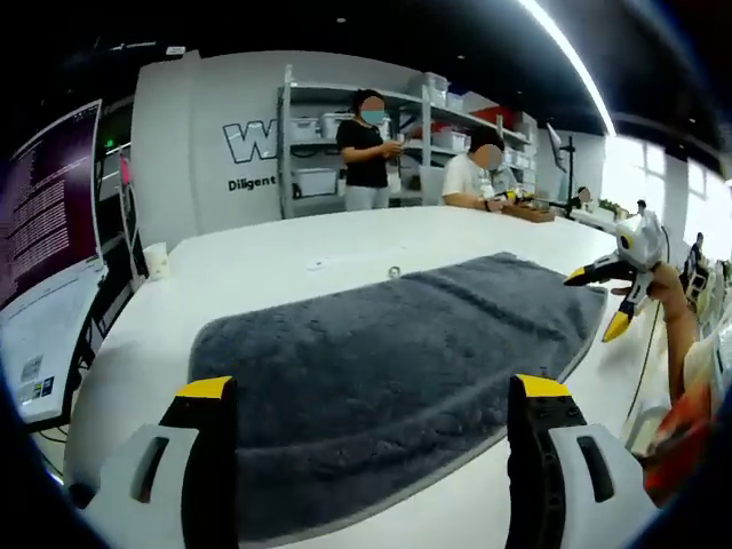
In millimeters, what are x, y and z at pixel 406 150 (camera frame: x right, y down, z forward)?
(460, -1631, 2892)

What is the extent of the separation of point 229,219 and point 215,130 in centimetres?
100.6

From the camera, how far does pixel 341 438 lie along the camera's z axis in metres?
0.17

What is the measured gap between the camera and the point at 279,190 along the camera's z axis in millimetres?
2429

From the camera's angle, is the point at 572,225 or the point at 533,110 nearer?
the point at 572,225

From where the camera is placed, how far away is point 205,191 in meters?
2.00

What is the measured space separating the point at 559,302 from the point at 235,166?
109.07 inches

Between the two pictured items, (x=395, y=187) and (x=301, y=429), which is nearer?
(x=301, y=429)

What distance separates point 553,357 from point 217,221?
279.2cm

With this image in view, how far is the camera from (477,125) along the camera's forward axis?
2.75 m

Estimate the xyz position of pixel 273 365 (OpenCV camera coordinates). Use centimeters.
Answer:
(-10.8, 10.1, 24.1)

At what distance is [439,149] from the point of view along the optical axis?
2.50 meters

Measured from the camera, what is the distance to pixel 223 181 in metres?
2.08

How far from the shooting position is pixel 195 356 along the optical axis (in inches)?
9.24

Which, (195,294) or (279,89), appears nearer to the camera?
(195,294)

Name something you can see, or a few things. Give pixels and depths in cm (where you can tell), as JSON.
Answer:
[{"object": "small metal ring", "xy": [392, 272]}, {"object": "monitor", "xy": [46, 229]}, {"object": "dark grey towel", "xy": [389, 349], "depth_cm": 27.2}, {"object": "white table", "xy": [297, 245], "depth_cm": 66.0}]

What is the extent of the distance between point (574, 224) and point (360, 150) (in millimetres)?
1585

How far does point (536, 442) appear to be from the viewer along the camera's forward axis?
5.2 cm
